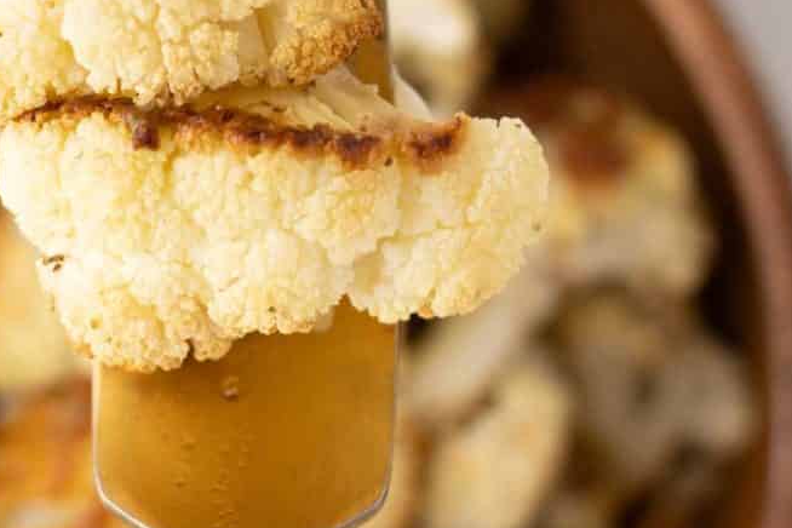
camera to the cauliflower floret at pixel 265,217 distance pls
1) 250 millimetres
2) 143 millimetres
1
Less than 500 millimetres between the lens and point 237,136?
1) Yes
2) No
1
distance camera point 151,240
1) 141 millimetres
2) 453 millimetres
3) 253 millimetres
3
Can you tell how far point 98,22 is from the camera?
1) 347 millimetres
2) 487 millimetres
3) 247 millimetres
3
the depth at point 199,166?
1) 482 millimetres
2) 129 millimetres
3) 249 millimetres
3
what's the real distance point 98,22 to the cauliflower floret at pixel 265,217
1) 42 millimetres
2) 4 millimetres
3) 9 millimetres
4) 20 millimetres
4
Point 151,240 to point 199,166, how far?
8 millimetres
